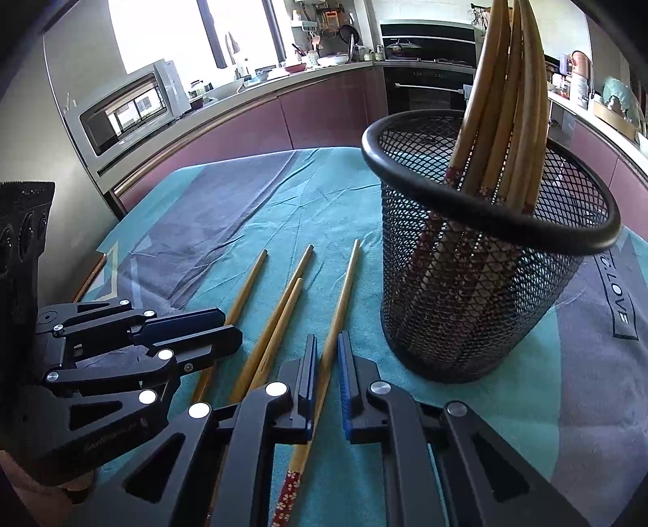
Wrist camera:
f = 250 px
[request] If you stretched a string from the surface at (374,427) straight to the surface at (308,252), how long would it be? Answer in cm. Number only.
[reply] 11.8
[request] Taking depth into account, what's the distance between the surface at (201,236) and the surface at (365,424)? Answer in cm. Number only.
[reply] 20.2
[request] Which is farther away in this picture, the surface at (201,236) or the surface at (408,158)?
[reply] surface at (201,236)
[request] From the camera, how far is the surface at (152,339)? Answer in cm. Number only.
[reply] 10.6
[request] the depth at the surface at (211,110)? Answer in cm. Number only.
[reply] 53.2
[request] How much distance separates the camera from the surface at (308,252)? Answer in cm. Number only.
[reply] 16.0
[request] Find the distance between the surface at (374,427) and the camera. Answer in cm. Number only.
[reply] 6.1
